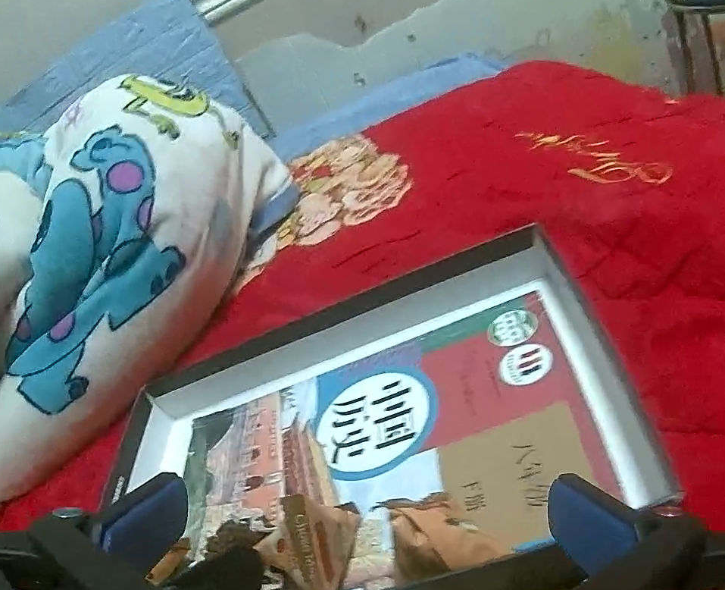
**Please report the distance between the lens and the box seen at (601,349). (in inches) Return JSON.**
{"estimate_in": 10.4}

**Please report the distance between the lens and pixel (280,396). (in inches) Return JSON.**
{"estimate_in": 15.2}

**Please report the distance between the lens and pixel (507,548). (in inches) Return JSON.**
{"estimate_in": 8.0}

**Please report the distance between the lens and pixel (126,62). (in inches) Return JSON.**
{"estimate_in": 42.0}

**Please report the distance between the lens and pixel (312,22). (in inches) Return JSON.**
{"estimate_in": 44.6}

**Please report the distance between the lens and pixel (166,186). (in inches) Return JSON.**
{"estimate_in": 19.2}

